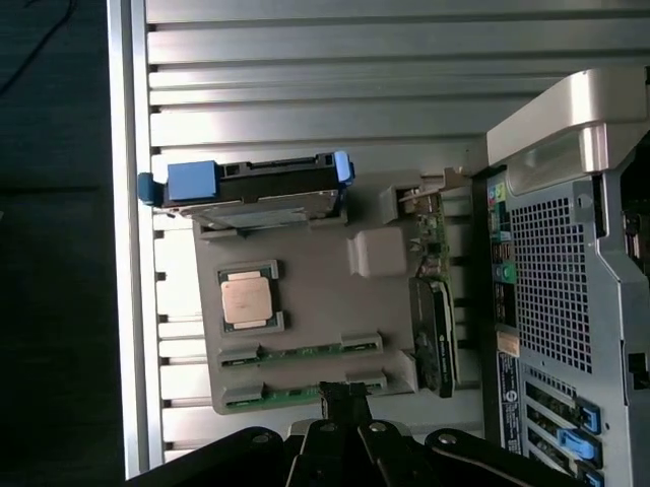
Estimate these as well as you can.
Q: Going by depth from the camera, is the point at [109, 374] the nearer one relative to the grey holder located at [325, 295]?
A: no
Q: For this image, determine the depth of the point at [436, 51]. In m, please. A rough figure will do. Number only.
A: 0.39
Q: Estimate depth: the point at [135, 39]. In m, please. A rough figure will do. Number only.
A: 0.38
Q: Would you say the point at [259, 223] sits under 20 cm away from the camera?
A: no
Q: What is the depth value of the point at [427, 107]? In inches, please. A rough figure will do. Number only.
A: 15
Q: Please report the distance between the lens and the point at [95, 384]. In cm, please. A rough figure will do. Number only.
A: 118
